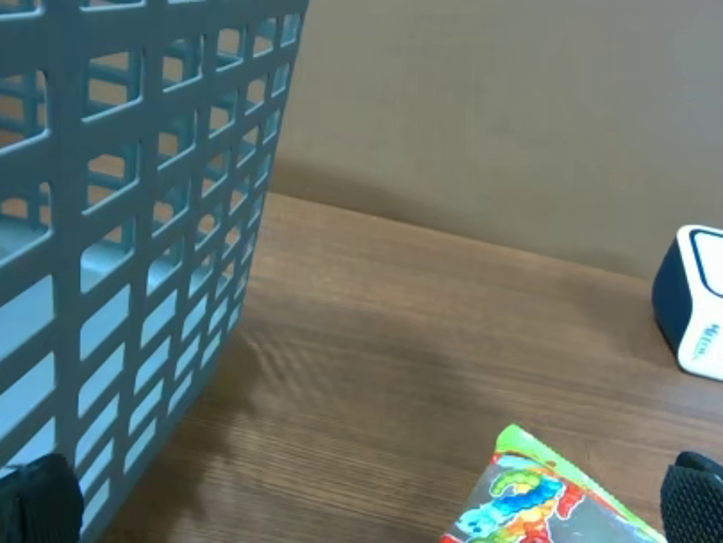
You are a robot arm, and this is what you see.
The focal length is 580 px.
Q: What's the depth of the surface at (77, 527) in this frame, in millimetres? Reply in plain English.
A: Somewhere near 96 mm.
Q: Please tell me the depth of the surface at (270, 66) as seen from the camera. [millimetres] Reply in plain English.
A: That's 244 mm.
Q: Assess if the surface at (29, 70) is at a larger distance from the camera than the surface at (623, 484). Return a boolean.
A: False
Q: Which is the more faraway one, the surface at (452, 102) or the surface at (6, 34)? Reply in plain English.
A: The surface at (452, 102).
